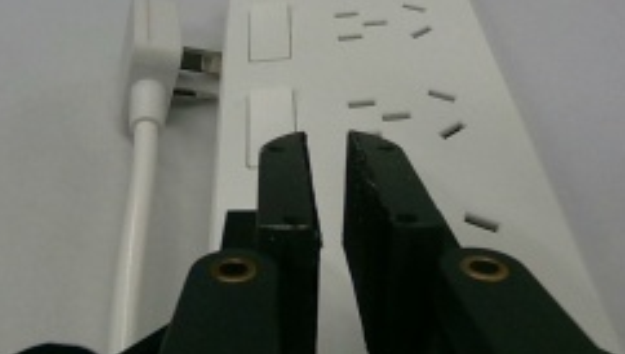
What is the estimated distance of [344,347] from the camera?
0.118 m

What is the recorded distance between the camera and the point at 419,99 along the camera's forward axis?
6.40 inches

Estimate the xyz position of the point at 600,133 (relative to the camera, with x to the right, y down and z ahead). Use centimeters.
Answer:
(9.1, -1.4, 18.4)

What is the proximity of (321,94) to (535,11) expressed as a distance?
11.2 centimetres

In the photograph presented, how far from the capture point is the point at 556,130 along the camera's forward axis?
18.5 centimetres

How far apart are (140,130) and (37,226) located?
4.5 centimetres

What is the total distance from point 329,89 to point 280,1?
51 mm

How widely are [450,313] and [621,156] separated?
13.7 centimetres

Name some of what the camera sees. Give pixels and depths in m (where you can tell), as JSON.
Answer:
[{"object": "cord", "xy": [133, 220]}, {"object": "switch", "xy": [269, 114], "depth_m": 0.162}]

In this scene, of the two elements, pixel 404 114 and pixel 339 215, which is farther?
pixel 404 114

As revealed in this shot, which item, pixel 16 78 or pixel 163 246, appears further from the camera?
pixel 16 78

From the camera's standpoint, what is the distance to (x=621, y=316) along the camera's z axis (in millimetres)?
146

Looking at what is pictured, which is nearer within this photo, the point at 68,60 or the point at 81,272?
the point at 81,272

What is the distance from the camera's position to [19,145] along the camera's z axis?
19.3 centimetres

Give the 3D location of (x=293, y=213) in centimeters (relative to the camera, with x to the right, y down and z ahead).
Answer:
(-0.3, 0.5, 7.7)

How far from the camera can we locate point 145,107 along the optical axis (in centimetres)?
17.0

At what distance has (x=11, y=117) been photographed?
203mm

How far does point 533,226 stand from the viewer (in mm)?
135
